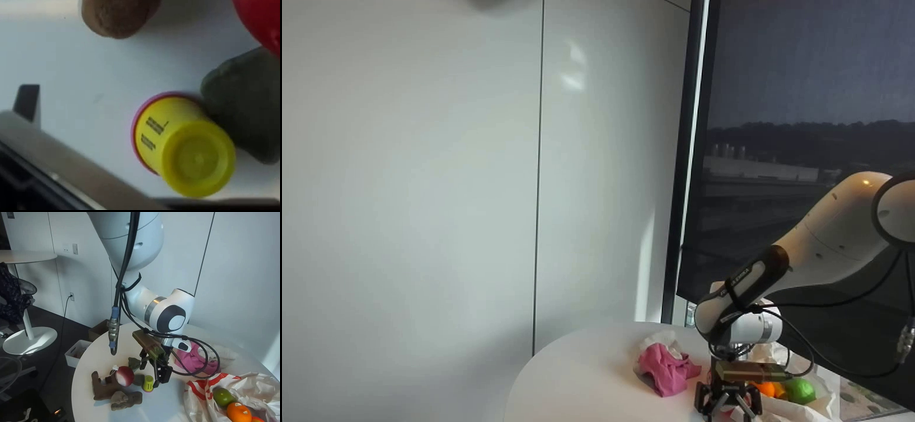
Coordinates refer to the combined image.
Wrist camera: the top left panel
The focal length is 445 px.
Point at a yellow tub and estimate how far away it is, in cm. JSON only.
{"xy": [185, 146], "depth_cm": 21.8}
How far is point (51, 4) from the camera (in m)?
0.269
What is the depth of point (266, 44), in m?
0.226
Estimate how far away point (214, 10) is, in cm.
26.9
